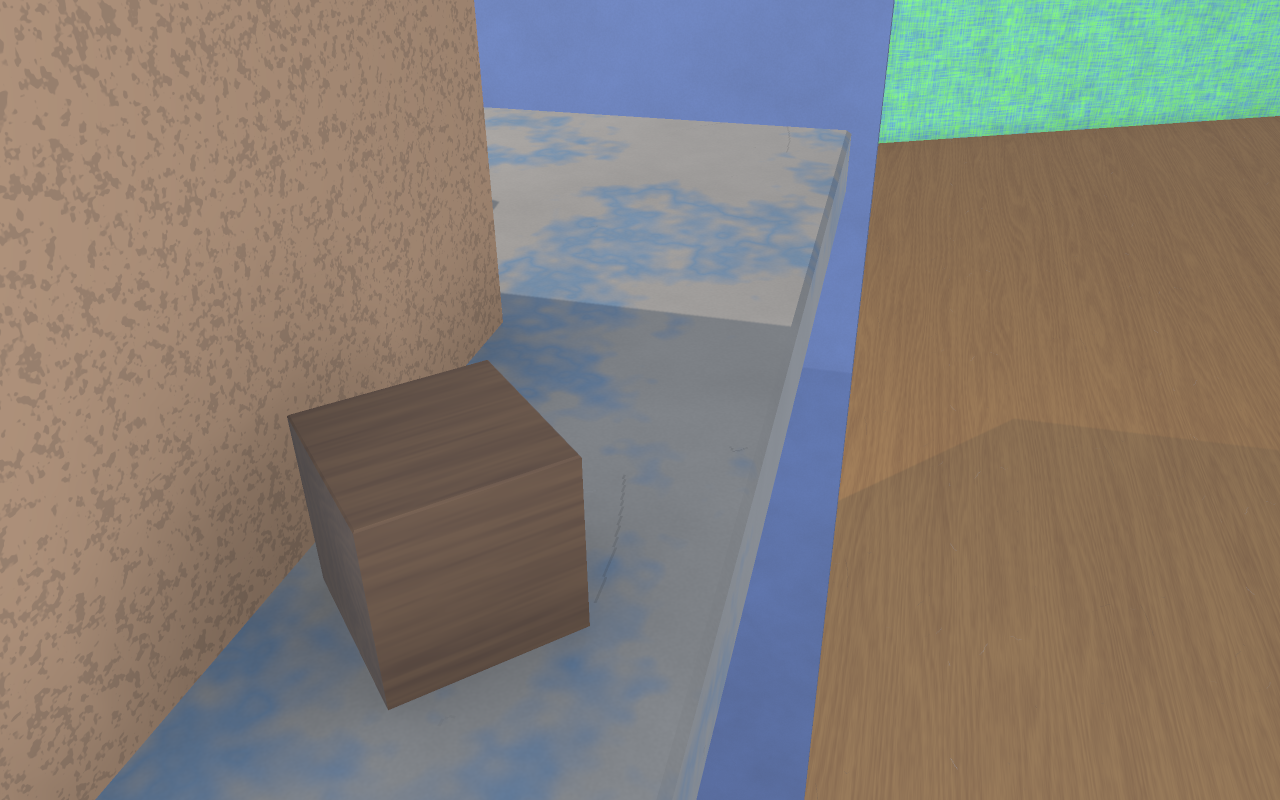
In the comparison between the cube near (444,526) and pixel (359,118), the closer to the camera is the cube near (444,526).
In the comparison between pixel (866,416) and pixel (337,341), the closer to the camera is pixel (337,341).
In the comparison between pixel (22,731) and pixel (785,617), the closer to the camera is pixel (22,731).
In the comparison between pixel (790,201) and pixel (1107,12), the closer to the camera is pixel (790,201).
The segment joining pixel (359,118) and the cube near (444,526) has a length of 3.6 in.
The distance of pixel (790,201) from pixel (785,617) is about 14.7 in.
